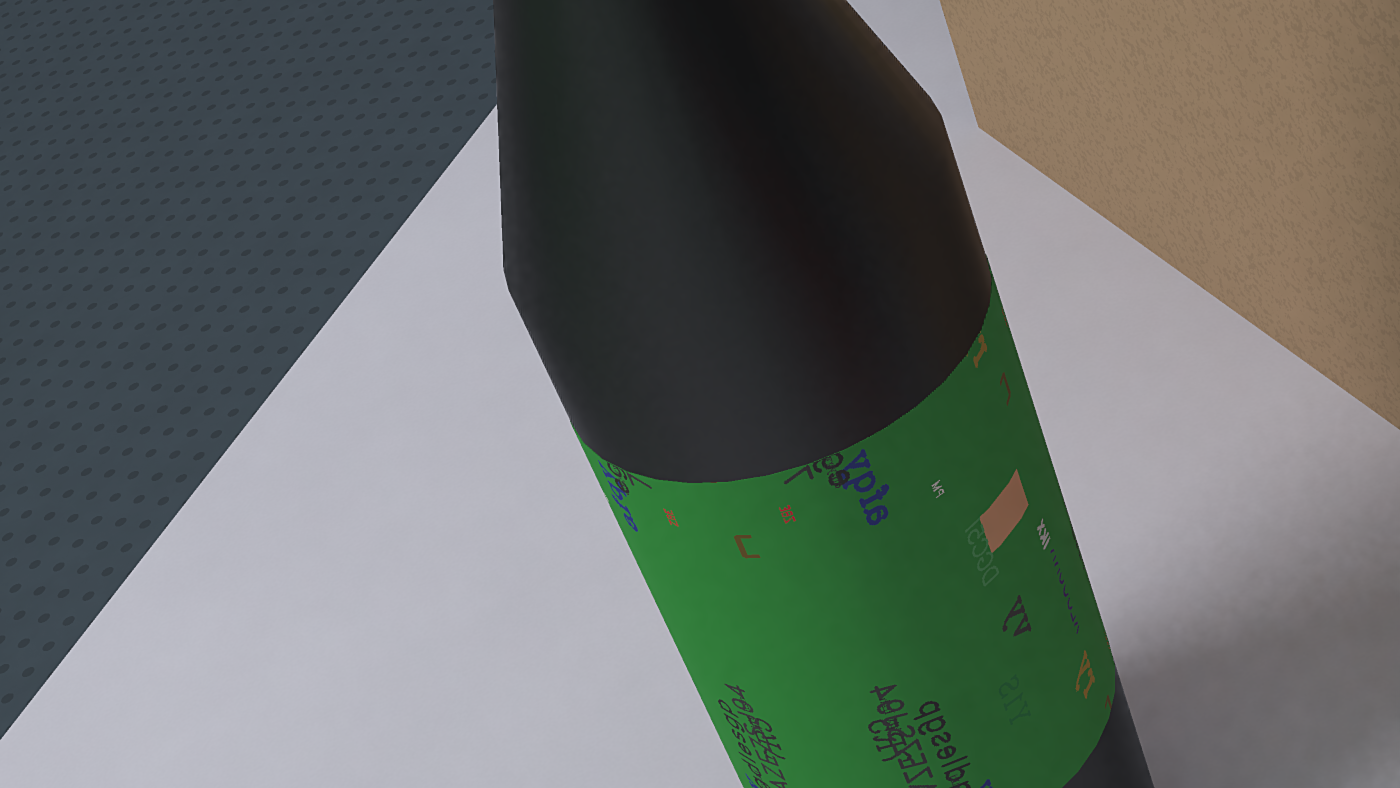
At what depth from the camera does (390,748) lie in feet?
1.48

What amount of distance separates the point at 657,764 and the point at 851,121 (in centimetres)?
17.9

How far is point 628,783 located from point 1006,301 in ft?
0.46

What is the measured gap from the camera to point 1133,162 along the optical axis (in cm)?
47.6

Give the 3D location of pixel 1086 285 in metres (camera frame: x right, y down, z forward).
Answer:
(0.081, -0.023, 0.491)

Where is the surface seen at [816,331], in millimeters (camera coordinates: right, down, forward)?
(14, -7, 279)

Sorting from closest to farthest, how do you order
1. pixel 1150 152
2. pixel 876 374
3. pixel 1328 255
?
1. pixel 876 374
2. pixel 1328 255
3. pixel 1150 152

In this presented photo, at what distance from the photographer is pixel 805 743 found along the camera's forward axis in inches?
12.73

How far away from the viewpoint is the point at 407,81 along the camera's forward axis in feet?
7.85

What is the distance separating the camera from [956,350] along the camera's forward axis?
294 mm

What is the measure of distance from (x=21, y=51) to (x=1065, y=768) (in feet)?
8.66

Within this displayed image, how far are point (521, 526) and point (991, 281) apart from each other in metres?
0.20

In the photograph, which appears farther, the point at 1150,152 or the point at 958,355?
the point at 1150,152

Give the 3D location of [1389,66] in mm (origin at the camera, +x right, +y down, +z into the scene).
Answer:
(107, -51, 363)

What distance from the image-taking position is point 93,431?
81.49 inches

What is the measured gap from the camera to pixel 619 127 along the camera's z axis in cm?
27.1

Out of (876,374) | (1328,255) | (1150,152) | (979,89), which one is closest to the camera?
(876,374)

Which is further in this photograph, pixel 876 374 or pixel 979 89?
pixel 979 89

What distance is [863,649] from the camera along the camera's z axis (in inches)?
12.17

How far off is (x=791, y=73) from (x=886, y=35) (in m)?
0.33

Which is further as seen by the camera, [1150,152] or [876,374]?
[1150,152]

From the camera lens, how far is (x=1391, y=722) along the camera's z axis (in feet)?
1.24

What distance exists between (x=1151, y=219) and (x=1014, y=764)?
18.5 centimetres
